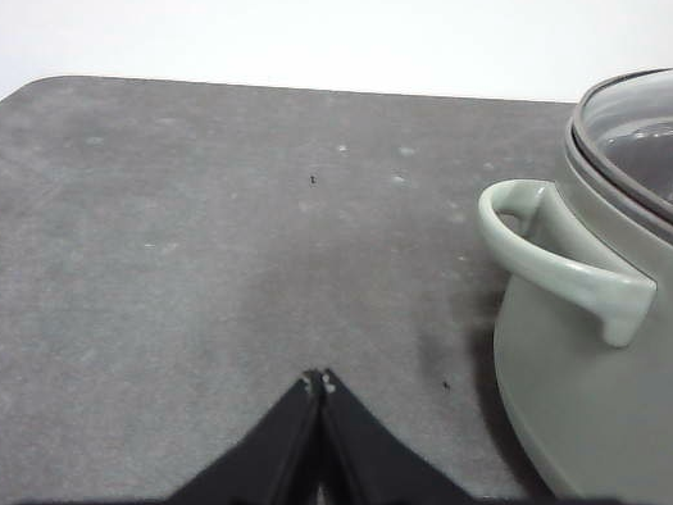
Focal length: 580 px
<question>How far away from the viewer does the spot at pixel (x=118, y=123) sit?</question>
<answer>59.3 cm</answer>
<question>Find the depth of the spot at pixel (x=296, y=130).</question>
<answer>61.1 cm</answer>
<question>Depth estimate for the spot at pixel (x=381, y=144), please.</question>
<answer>59.4 cm</answer>
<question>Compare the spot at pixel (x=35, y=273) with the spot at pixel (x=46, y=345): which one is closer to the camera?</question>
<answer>The spot at pixel (x=46, y=345)</answer>
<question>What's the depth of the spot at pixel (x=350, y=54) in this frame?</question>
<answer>72.8 cm</answer>
